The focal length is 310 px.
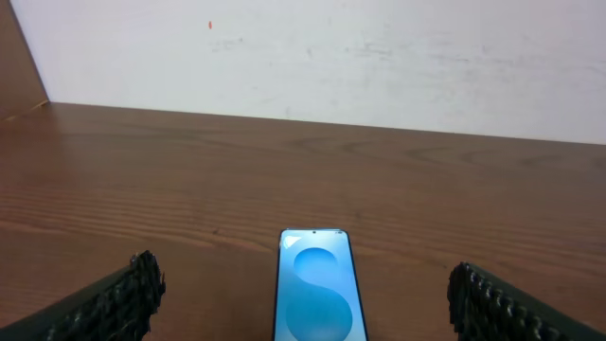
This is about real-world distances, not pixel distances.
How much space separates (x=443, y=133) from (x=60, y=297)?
2.063 ft

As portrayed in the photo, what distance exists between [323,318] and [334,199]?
0.584 feet

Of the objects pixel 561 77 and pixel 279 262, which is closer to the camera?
pixel 279 262

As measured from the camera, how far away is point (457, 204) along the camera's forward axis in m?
0.414

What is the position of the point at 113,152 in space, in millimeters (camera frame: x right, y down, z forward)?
(-303, -30, 482)

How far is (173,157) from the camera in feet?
1.557

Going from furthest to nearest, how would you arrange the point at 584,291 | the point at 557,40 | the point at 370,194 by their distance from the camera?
the point at 557,40 > the point at 370,194 > the point at 584,291

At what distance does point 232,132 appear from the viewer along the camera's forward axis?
0.564m

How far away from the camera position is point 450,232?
1.197 feet

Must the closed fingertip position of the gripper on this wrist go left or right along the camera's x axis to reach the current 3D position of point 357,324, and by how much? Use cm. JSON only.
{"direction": "right", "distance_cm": 4.4}

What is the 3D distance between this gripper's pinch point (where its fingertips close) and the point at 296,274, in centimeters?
20.6

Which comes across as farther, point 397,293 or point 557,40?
point 557,40

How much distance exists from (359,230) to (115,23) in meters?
0.569

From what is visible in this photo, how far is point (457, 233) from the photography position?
1.194 feet

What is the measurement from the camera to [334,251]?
317mm

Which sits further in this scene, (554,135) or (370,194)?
(554,135)

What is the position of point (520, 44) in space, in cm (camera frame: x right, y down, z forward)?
(37.3, -21.8, 52.8)

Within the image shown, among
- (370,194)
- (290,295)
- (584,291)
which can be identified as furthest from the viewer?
(370,194)

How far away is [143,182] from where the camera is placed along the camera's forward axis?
0.417 metres

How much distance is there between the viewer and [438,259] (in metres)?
0.329

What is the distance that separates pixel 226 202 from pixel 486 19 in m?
0.513

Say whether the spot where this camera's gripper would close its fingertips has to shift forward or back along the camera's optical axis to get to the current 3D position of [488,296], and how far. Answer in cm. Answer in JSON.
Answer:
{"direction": "back", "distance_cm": 1.7}

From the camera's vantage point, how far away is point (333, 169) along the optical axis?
473 mm

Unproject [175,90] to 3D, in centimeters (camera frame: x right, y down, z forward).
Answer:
(-25.8, -16.0, 61.0)

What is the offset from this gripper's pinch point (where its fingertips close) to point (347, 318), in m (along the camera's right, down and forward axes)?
(0.036, 0.090, 0.160)

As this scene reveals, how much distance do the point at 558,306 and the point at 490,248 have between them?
7.7 centimetres

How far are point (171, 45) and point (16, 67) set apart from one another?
0.984 feet
